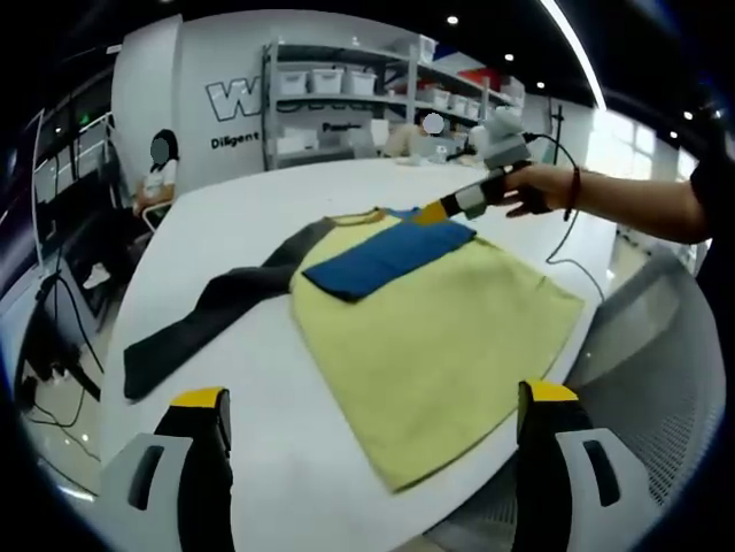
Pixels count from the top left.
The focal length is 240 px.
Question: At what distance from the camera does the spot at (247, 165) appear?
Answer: Approximately 217 cm.

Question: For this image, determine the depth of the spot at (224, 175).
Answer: Approximately 206 cm.

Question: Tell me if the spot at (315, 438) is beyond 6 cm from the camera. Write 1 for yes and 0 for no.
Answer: 1

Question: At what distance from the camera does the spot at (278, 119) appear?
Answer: Approximately 209 cm.

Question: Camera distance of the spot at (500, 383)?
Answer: Approximately 19 cm.

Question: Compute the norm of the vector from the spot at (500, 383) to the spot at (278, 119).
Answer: Approximately 283 cm.

